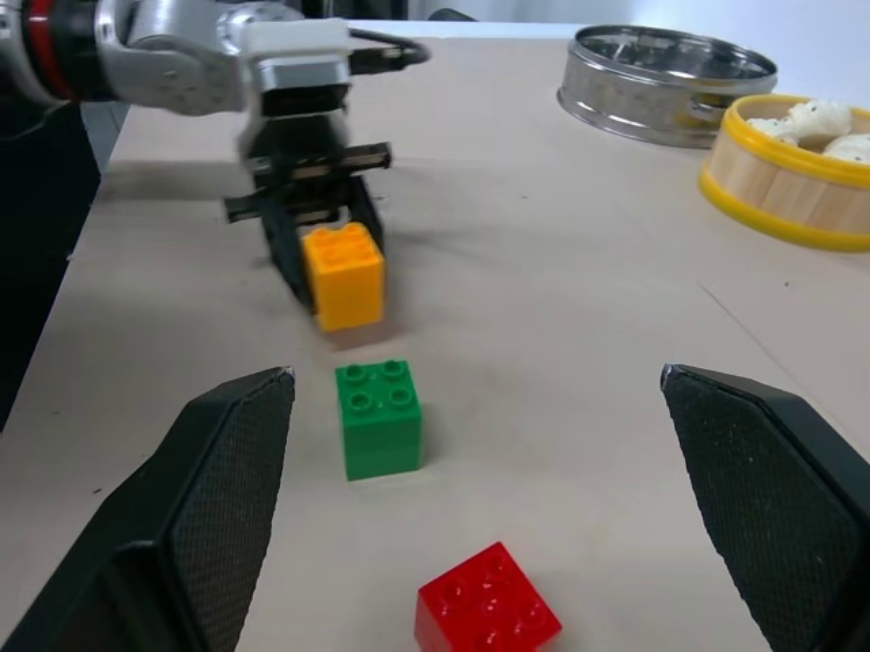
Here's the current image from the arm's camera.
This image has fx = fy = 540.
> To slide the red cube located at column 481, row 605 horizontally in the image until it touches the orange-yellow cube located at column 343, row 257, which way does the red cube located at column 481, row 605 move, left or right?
Left.
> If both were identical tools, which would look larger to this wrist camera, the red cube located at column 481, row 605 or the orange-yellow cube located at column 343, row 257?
The red cube.
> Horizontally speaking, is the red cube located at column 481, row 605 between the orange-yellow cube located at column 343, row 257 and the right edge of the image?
Yes.
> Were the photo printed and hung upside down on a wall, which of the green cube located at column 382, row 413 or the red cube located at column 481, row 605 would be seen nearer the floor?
The green cube.
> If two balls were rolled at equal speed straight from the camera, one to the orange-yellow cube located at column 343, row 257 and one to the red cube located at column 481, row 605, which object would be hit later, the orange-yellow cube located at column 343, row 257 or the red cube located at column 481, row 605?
The orange-yellow cube.
